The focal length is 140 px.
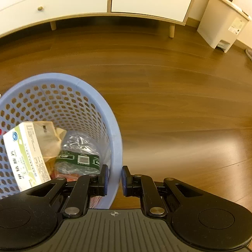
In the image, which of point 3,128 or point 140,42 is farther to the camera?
point 140,42

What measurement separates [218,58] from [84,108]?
2.941ft

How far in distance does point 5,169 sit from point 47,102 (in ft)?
0.440

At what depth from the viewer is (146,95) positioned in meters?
0.477

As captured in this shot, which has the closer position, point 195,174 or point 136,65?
point 195,174

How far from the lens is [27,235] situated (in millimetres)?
32

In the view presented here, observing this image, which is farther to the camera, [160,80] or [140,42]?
[140,42]

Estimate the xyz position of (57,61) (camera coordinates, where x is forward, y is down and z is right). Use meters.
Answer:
(0.502, -0.270, -0.271)

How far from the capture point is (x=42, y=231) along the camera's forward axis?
1.46 inches

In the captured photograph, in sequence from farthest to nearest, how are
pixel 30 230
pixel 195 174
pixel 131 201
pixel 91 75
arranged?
1. pixel 91 75
2. pixel 195 174
3. pixel 131 201
4. pixel 30 230

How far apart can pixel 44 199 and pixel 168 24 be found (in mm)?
1051

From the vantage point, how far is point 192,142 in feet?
1.412

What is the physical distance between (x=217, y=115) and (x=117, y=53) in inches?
18.75

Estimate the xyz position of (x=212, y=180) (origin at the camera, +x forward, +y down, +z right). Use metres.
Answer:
(0.386, 0.171, 0.285)

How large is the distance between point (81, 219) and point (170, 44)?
31.40 inches

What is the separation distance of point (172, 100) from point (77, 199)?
1.571 ft

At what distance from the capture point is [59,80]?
0.557 feet

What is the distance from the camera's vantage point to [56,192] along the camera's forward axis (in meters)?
0.066

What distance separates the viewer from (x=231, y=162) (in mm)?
423

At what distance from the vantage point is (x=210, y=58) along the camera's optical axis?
2.181 ft

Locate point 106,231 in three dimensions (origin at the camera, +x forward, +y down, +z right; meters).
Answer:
(0.044, 0.039, -0.006)

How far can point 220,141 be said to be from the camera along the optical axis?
450mm

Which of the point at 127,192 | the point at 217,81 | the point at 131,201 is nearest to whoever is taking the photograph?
the point at 127,192
